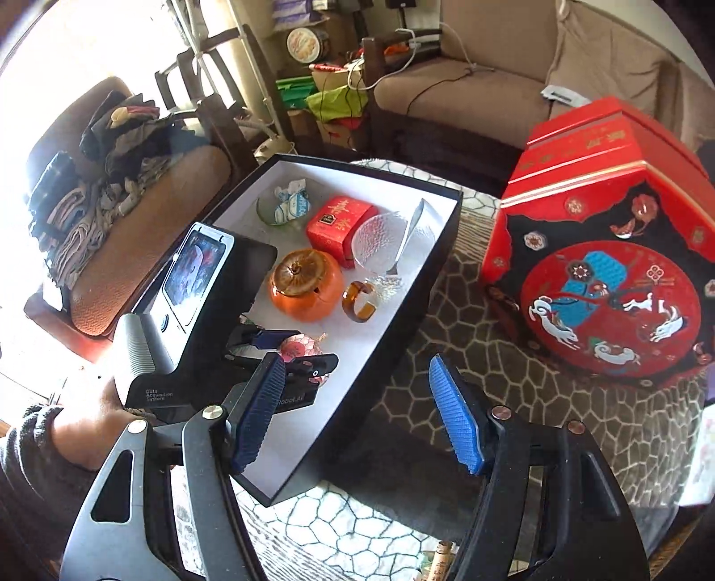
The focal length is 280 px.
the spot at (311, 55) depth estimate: 108cm
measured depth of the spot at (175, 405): 10cm
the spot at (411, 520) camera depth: 20cm
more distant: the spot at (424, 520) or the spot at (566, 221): The spot at (424, 520)
